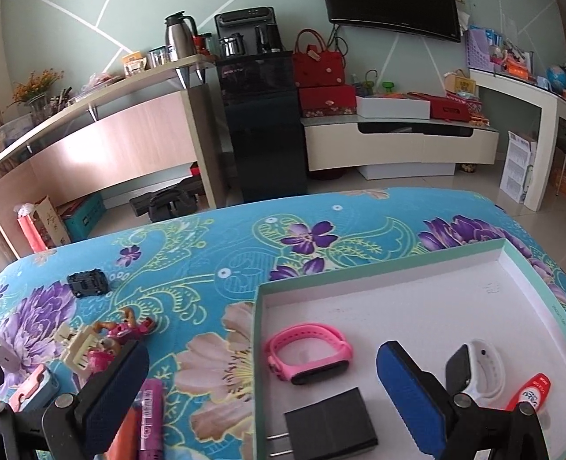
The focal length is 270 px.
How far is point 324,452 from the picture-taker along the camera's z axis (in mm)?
111

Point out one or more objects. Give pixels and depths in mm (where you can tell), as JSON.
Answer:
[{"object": "white watch", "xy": [478, 372], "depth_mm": 129}, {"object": "black charger", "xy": [328, 434], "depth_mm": 121}, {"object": "pink watch", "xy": [308, 355], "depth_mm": 199}, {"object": "green-rimmed box", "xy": [258, 359], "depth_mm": 180}, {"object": "red tube", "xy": [529, 395]}, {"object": "magenta lighter", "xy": [151, 425], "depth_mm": 145}]

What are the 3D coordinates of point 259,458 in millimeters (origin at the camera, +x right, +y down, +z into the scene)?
(-11, 132, 115)

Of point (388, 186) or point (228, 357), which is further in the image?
point (388, 186)

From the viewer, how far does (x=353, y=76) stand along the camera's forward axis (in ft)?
4.51

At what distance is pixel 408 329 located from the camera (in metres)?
0.20

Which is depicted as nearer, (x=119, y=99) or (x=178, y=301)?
(x=178, y=301)

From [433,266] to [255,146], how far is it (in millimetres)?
1065

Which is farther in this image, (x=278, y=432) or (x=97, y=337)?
(x=97, y=337)

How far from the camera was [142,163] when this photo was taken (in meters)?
1.30

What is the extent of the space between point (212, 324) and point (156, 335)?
62 millimetres

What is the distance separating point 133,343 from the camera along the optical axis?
0.09 m

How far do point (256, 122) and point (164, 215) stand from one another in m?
0.59

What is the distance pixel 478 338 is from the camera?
0.587 ft

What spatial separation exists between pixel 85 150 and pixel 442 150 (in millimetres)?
1996

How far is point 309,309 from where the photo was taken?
23.9cm

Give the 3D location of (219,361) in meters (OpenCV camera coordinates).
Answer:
(-0.053, 0.110, 0.203)

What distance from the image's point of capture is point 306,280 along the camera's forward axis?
0.780 ft
